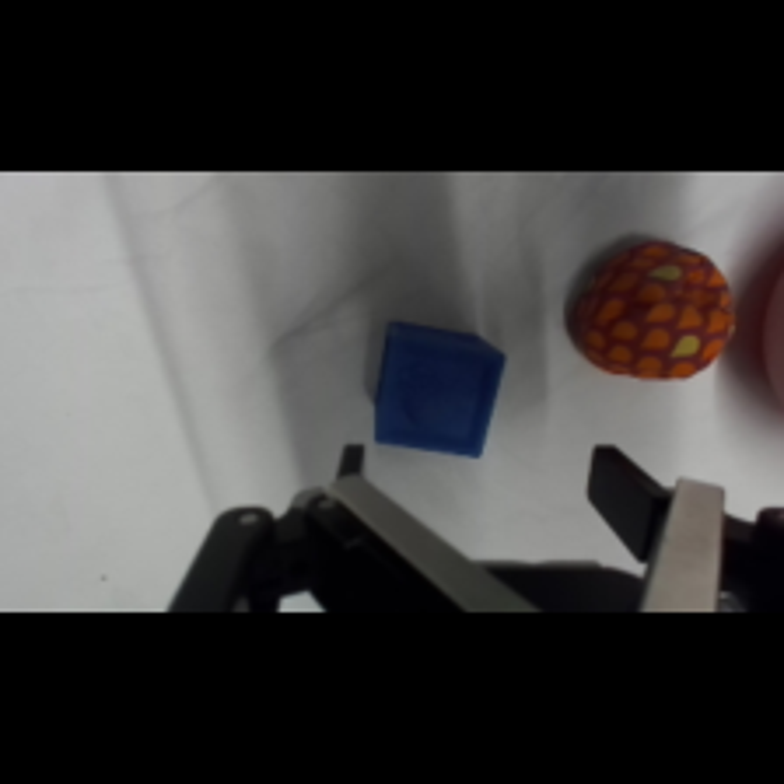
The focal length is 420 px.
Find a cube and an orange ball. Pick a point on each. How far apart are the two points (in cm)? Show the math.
Cube: pixel (439, 390), depth ~ 20.7 cm
Orange ball: pixel (652, 309), depth ~ 20.0 cm
Offset across the image ~ 10.7 cm
Depth offset = 20.7 - 20.0 = 0.7 cm
Total distance = sqrt(offset across the image**2 + depth offset**2) = sqrt(10.7**2 + 0.7**2) = 10.7 cm
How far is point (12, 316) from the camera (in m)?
0.24
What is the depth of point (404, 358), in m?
0.20
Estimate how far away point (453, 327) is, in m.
0.25
